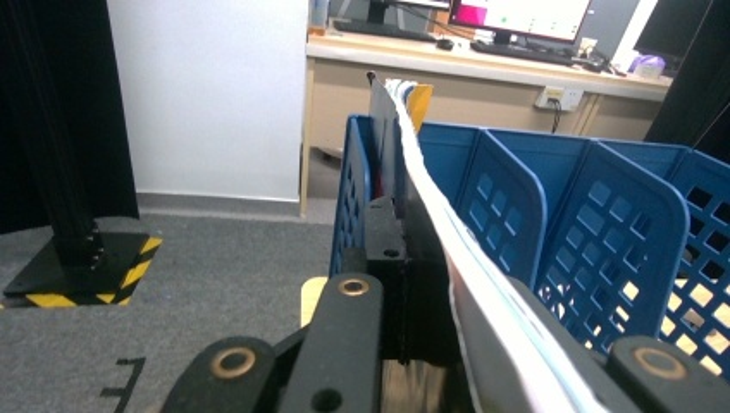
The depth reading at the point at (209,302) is 116.0 centimetres.
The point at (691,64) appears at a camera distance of 123.5 centimetres.
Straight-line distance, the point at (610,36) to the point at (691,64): 102.7 centimetres.
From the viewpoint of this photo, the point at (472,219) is 23.7 centimetres away.
